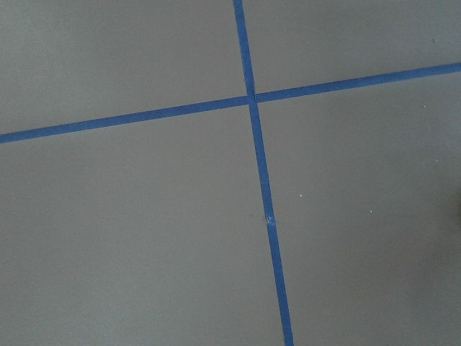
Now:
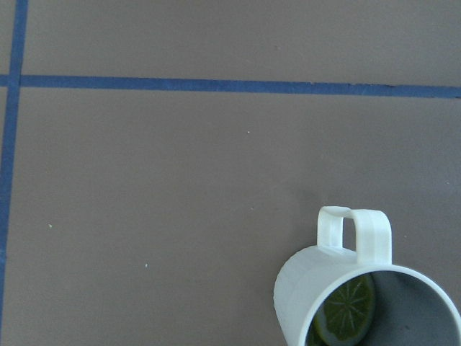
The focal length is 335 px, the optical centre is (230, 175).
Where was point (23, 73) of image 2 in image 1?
[256, 92]
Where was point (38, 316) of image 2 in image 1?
[304, 257]
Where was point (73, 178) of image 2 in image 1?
[309, 160]
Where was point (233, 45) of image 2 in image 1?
[403, 44]
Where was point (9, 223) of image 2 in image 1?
[272, 199]
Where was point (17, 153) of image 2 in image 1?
[266, 150]
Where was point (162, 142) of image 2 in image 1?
[365, 124]
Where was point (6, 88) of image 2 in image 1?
[247, 105]
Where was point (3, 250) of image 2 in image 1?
[271, 218]
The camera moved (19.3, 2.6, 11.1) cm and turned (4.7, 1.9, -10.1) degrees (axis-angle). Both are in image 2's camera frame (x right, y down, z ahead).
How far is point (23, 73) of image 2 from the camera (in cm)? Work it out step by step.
In image 1: (256, 92)
Lens distortion: small
Corrected for the turn = (256, 92) rotated by (-4.7, -1.9, 10.1) degrees = (256, 125)
Shift in x = 256 - 23 = 233 px
Pixels from centre = 256 - 230 = 26 px
Depth = (focal length * move right - pixels from centre * move ahead) / shift = (335 * 19.3 - 26 * 11.1) / 233 = (6465.5 - 288.6) / 233 = 6176.9 / 233 = 26.5 cm
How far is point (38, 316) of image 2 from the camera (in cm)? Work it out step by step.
In image 1: (304, 257)
Lens distortion: small
Corrected for the turn = (304, 257) rotated by (-4.7, -1.9, 10.1) degrees = (276, 297)
Shift in x = 276 - 38 = 238 px
Pixels from centre = 276 - 230 = 46 px
Depth = (focal length * move right - pixels from centre * move ahead) / shift = (335 * 19.3 - 46 * 11.1) / 238 = (6465.5 - 510.6) / 238 = 5954.9 / 238 = 25.0 cm
